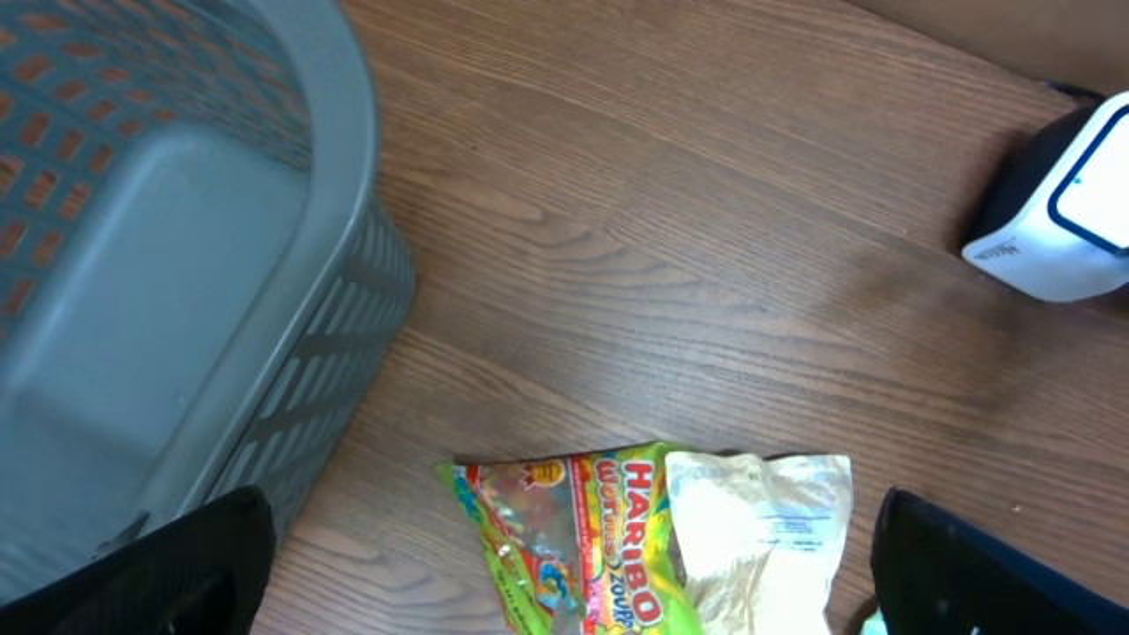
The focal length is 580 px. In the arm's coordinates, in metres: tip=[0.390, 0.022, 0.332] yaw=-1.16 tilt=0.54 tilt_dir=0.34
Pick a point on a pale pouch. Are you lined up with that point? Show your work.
Pale pouch: at (759, 510)
Spot straight below the gripper: (545, 400)
Gap right in the image ~ 0.143 m
Gap up in the image ~ -0.069 m
Image right, in the arm's axes = (cos(yaw), sin(yaw)) = (cos(-1.16), sin(-1.16)) = (0.399, -0.917)
Image up, in the arm's axes = (-sin(yaw), cos(yaw)) = (0.917, 0.399)
Move = gap right * image right + gap up * image up = 0.143 * (0.399, -0.917) + (-0.069) * (0.917, 0.399) = (-0.006, -0.159) m
Goal = tip + move = (0.390, 0.022) + (-0.006, -0.159) = (0.384, -0.137) m
Length of the move = sqrt((-0.006)**2 + (-0.159)**2) = 0.159 m
Lined up (within 0.02 m)? 0.159 >= 0.02, so no
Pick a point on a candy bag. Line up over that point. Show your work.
Candy bag: at (570, 512)
Spot straight below the gripper: (545, 400)
Gap right in the image ~ 0.018 m
Gap up in the image ~ -0.073 m
Image right, in the arm's axes = (cos(yaw), sin(yaw)) = (cos(-1.16), sin(-1.16)) = (0.399, -0.917)
Image up, in the arm's axes = (-sin(yaw), cos(yaw)) = (0.917, 0.399)
Move = gap right * image right + gap up * image up = 0.018 * (0.399, -0.917) + (-0.073) * (0.917, 0.399) = (-0.060, -0.046) m
Goal = tip + move = (0.390, 0.022) + (-0.060, -0.046) = (0.330, -0.024) m
Length of the move = sqrt((-0.060)**2 + (-0.046)**2) = 0.076 m
Lined up already (within 0.02 m)? 0.076 >= 0.02, so no
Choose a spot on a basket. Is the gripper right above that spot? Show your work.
Basket: at (205, 263)
Spot straight below the gripper: (545, 400)
Gap right in the image ~ -0.256 m
Gap up in the image ~ 0.098 m
Image right, in the arm's axes = (cos(yaw), sin(yaw)) = (cos(-1.16), sin(-1.16)) = (0.399, -0.917)
Image up, in the arm's axes = (-sin(yaw), cos(yaw)) = (0.917, 0.399)
Move = gap right * image right + gap up * image up = -0.256 * (0.399, -0.917) + 0.098 * (0.917, 0.399) = (-0.012, 0.274) m
Goal = tip + move = (0.390, 0.022) + (-0.012, 0.274) = (0.378, 0.296) m
Length of the move = sqrt((-0.012)**2 + 0.274**2) = 0.274 m
Lined up (within 0.02 m)? 0.274 >= 0.02, so no
